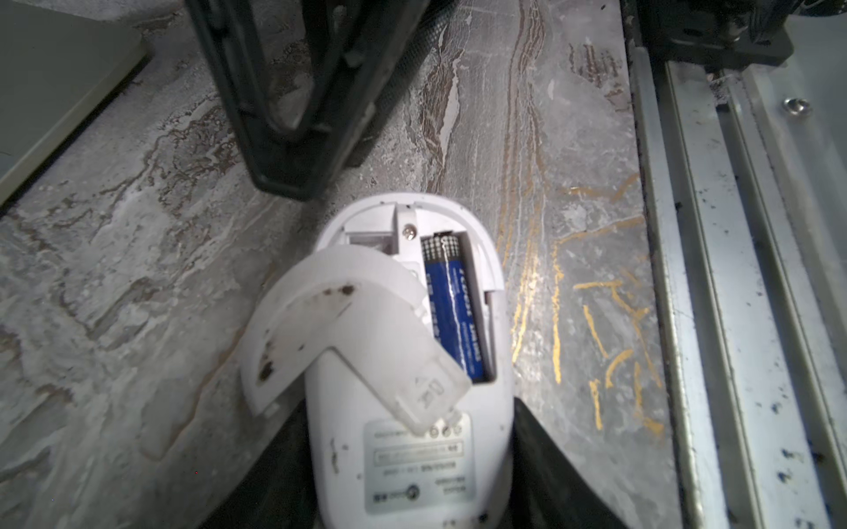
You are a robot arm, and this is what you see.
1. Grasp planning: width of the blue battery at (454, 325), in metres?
0.012 metres.
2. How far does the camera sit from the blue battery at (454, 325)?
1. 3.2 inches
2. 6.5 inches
1.
